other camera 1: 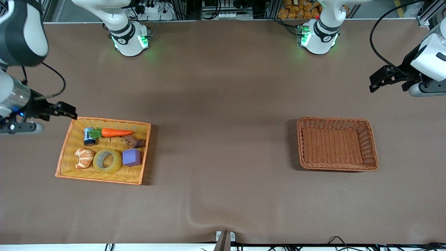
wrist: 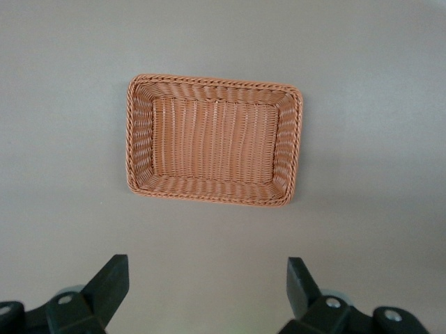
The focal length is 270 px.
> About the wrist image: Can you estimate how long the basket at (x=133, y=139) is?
approx. 34.6 centimetres
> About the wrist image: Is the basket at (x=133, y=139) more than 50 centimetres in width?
no
